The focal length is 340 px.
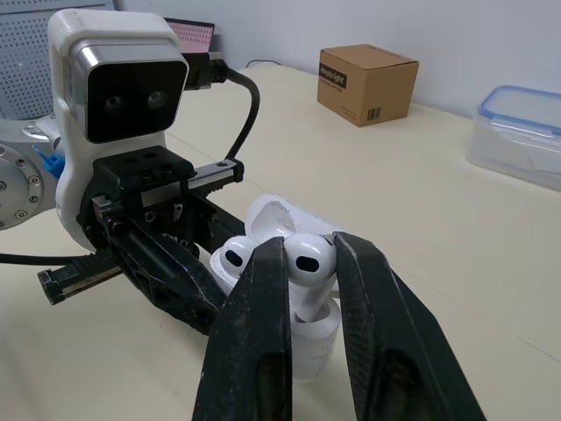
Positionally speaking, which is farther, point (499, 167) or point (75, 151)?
point (499, 167)

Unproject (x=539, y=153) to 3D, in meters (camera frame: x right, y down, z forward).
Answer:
(0.310, -0.071, 0.406)

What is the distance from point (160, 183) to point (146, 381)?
15.4cm

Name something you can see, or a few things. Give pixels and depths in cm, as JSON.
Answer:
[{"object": "case", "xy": [312, 337], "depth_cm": 10.3}, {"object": "seated earbud", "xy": [234, 258], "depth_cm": 12.0}]

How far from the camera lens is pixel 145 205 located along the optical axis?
5.95 inches

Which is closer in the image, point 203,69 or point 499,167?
point 203,69

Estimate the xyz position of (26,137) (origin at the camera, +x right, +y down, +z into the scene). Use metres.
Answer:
(-0.153, -0.045, 0.203)

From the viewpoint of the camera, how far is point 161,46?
0.136m

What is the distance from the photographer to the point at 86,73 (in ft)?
0.389

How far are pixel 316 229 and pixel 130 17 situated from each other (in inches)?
4.41

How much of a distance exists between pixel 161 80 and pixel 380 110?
1.557ft

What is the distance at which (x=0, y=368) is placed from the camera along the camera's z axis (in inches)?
9.29

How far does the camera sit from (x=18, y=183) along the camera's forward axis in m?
0.203

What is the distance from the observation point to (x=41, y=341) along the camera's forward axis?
252mm

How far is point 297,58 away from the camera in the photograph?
0.801 meters

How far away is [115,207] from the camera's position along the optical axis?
0.472 ft

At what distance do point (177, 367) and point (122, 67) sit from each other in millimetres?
199

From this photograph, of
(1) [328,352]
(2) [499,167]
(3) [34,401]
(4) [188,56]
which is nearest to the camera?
(1) [328,352]
